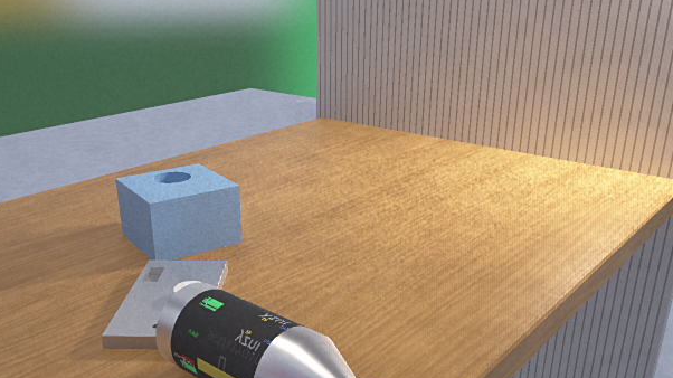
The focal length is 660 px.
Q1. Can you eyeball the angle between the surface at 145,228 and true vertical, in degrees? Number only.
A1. 0

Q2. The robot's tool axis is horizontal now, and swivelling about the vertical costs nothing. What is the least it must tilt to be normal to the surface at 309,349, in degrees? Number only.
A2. 62

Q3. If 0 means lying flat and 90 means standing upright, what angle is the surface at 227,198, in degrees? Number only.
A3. 90

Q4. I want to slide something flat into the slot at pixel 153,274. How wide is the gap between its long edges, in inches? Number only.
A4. 0.5

